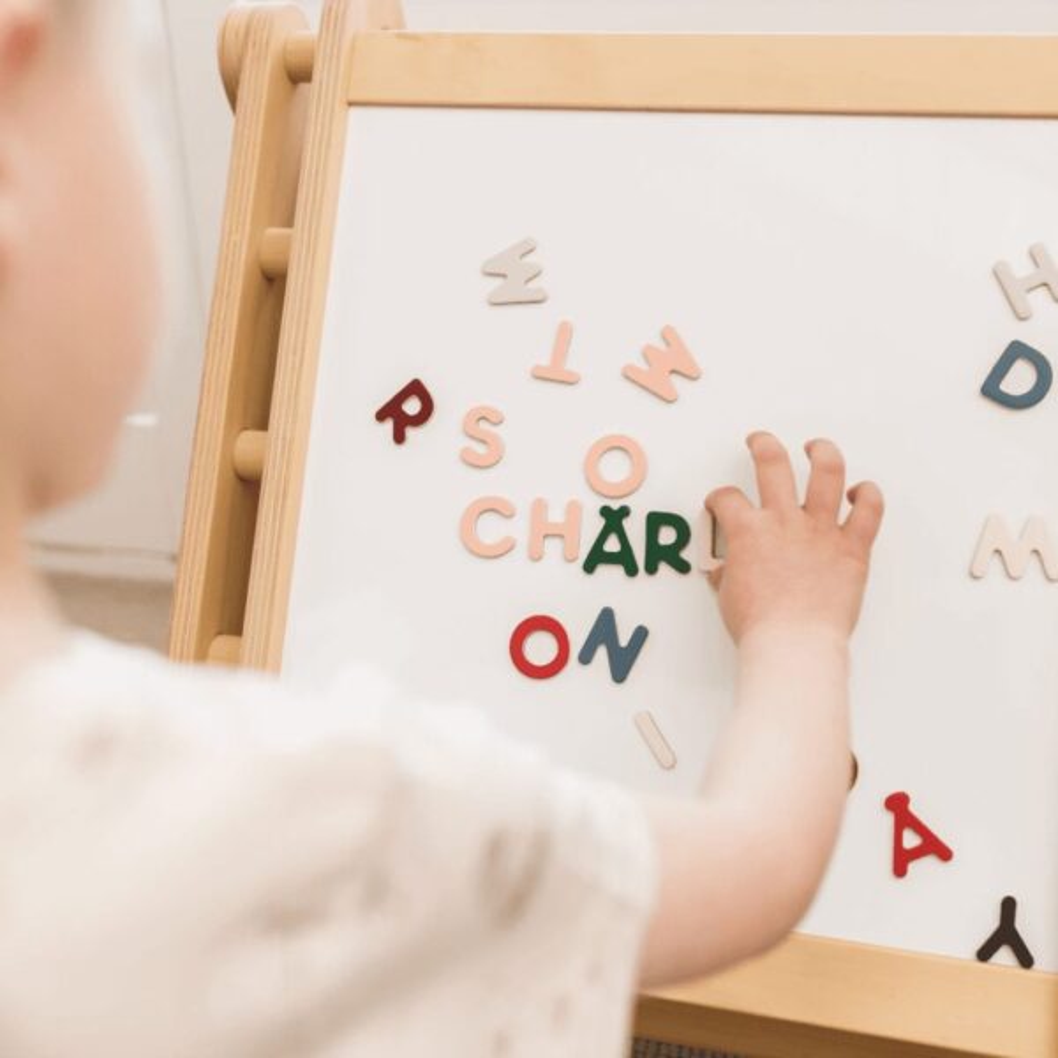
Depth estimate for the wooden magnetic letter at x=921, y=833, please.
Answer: approximately 86.4 cm
